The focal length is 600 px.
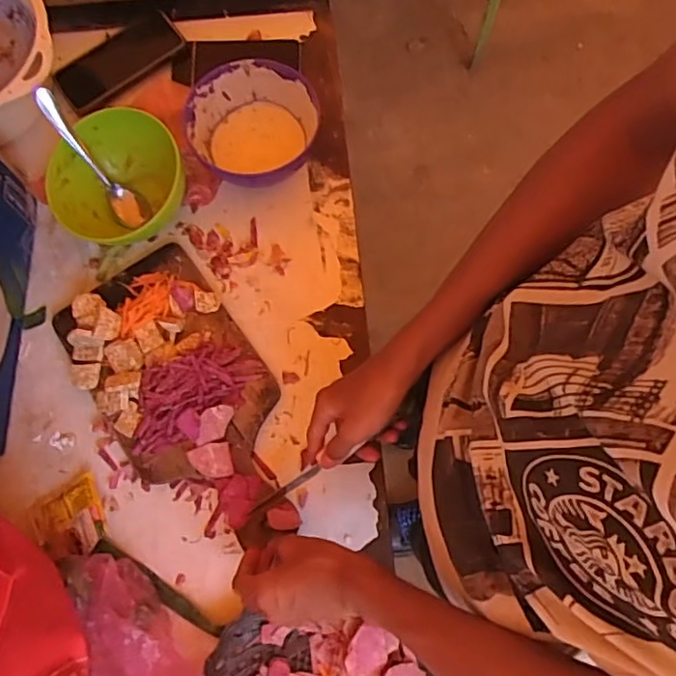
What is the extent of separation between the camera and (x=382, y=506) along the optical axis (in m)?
0.61

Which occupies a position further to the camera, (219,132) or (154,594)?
(219,132)

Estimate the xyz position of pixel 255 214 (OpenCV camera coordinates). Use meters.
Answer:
(-0.097, -0.145, 0.704)

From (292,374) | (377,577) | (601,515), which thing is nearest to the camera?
(601,515)

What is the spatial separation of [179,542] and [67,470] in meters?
0.14

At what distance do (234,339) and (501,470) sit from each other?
0.37m

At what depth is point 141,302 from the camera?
2.122 feet

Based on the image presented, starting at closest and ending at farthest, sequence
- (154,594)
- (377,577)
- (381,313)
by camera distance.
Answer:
(377,577) → (154,594) → (381,313)

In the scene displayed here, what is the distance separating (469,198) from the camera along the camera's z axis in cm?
148.4

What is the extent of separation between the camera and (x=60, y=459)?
629 mm

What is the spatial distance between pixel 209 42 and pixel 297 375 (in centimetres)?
45.6

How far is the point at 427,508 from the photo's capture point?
0.47m

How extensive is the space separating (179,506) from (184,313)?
202 mm

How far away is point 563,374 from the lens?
296mm

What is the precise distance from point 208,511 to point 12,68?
1.868 ft

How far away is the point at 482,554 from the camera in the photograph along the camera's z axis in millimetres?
377

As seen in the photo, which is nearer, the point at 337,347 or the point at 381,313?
the point at 337,347

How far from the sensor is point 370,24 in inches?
63.26

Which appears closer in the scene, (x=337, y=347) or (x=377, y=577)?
(x=377, y=577)

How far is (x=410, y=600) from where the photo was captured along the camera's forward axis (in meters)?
0.43

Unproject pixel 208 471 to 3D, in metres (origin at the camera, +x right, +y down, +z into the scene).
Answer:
(-0.130, 0.134, 0.604)

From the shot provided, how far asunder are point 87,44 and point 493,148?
105.1 centimetres

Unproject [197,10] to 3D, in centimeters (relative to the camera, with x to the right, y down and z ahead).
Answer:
(-18.5, -43.2, 78.8)
